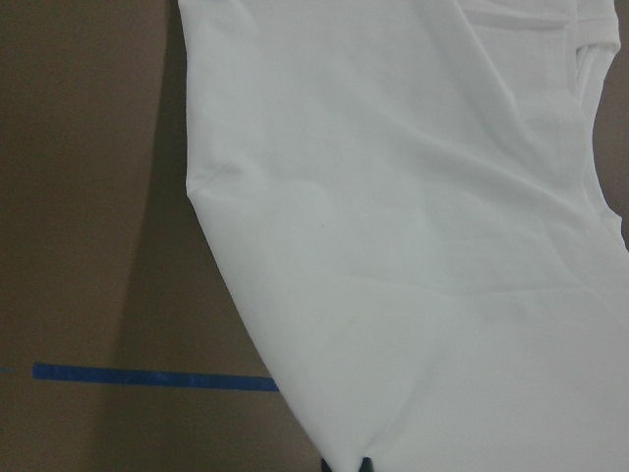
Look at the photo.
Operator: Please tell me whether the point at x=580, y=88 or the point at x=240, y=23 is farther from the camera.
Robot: point at x=580, y=88
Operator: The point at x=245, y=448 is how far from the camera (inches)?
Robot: 12.6
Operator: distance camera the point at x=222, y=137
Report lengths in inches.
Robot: 11.7
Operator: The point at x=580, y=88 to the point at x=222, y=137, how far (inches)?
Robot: 11.8
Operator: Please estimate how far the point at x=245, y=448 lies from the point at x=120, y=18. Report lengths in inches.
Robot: 11.5
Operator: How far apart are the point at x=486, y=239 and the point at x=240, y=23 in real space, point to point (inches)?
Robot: 9.5
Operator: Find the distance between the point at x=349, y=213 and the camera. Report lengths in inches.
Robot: 12.8
